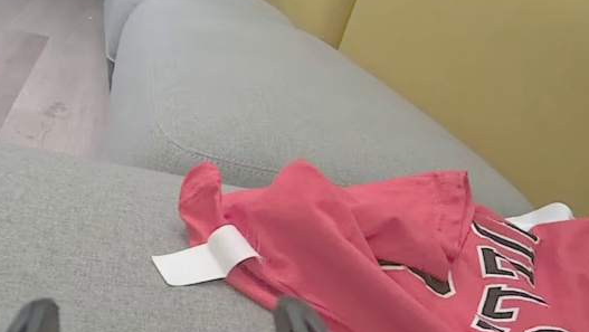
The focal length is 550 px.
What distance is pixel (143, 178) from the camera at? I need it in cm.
40.4cm.
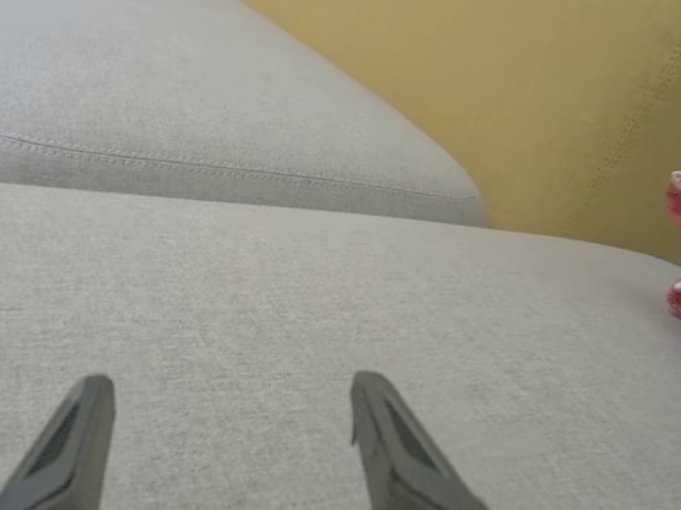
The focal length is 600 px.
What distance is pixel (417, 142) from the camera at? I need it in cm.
70.8cm.
